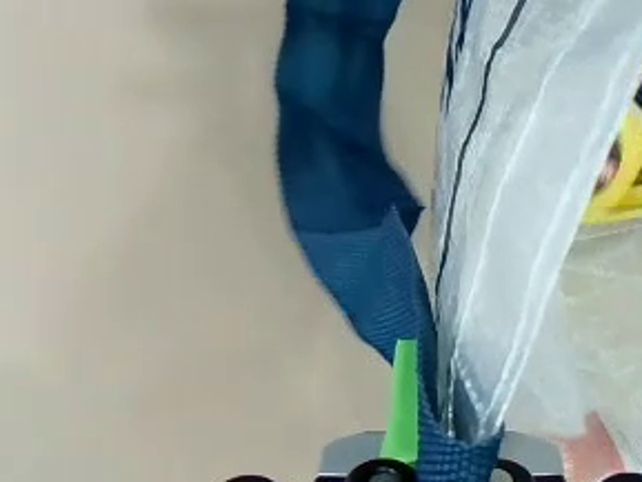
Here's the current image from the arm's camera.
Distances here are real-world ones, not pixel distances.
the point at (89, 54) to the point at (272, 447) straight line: 23.2cm
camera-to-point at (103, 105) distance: 40.5cm
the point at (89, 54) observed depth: 40.0cm
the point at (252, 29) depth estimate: 39.1cm
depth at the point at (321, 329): 42.3cm
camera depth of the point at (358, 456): 12.1cm
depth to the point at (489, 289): 12.1cm
